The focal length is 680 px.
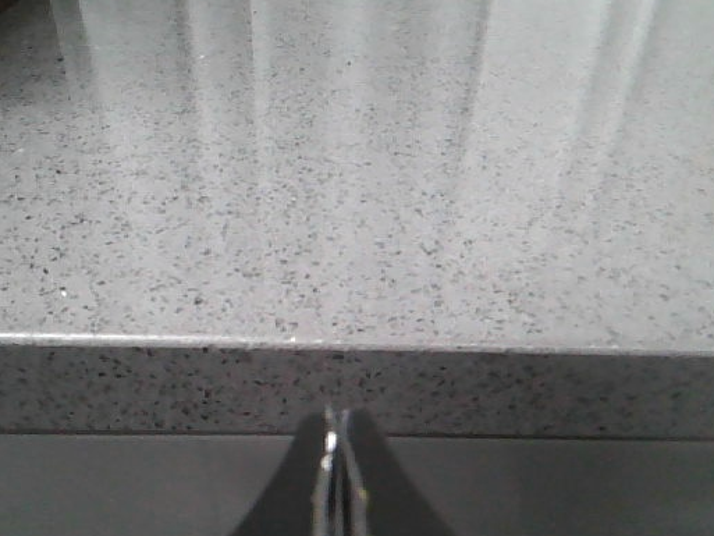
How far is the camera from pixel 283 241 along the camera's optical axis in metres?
0.24

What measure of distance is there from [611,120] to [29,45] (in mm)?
308

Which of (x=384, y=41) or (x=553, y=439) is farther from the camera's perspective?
(x=384, y=41)

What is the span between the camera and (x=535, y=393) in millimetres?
209

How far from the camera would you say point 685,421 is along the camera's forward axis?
0.22 metres

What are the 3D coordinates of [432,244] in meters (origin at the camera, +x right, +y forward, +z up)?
(0.026, 0.241, 0.008)

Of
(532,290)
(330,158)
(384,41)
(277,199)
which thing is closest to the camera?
(532,290)

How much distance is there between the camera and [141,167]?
0.897ft

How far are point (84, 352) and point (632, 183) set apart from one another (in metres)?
0.22

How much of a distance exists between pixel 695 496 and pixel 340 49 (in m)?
0.28

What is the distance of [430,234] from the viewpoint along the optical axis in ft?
0.81

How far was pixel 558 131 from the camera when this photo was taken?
0.32 m

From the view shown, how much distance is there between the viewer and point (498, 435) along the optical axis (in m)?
0.22

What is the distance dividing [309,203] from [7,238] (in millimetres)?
105

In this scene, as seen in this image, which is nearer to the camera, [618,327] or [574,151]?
[618,327]

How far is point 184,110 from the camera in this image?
31.7 centimetres

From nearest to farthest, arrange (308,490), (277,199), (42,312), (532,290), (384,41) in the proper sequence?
(308,490) < (42,312) < (532,290) < (277,199) < (384,41)

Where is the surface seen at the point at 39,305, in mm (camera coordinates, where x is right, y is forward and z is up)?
(-96, 204, -11)

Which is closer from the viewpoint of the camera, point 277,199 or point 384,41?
point 277,199

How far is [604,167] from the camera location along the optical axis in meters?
0.29

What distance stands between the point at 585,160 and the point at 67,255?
0.694ft

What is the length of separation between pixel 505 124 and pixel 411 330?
15.7cm

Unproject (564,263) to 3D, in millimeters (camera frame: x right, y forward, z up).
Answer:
(71, 236, 1)
